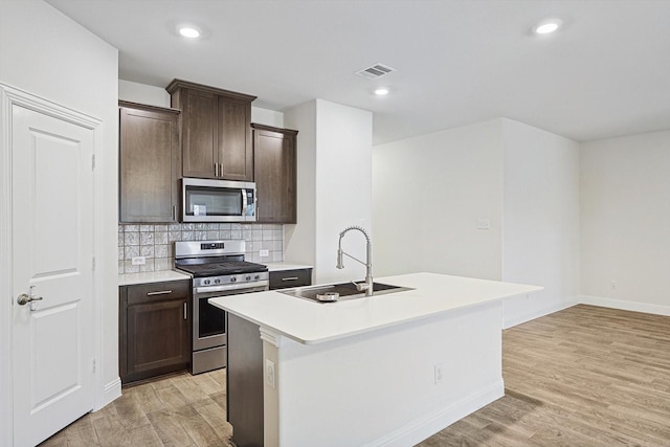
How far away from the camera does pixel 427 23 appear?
2.68 metres

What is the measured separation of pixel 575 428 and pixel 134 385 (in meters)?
3.25

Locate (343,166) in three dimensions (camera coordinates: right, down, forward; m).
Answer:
(0.10, -0.64, 4.57)

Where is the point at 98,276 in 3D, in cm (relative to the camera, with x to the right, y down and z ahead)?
(-170, 38, 291)

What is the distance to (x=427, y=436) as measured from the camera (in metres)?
2.48

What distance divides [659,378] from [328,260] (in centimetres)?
316

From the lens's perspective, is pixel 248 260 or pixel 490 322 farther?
pixel 248 260

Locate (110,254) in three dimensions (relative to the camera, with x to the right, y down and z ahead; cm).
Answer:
(-168, 23, 302)

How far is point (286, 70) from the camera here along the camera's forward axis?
3523mm

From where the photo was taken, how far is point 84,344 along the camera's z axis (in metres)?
2.79

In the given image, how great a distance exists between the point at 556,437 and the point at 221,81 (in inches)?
150

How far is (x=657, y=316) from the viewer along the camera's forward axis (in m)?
5.76

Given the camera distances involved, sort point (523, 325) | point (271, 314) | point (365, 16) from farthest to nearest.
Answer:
point (523, 325) > point (365, 16) > point (271, 314)

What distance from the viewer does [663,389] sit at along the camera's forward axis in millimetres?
3246

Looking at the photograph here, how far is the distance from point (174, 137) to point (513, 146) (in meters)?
4.07

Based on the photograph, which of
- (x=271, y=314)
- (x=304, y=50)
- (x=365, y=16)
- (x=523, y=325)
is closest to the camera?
(x=271, y=314)

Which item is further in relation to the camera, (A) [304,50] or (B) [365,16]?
(A) [304,50]

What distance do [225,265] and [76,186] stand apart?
62.2 inches

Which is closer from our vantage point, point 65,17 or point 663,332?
point 65,17

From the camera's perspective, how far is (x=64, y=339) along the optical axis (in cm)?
262

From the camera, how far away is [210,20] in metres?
2.66

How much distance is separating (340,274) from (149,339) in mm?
2042

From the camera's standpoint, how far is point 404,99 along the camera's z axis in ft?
14.2
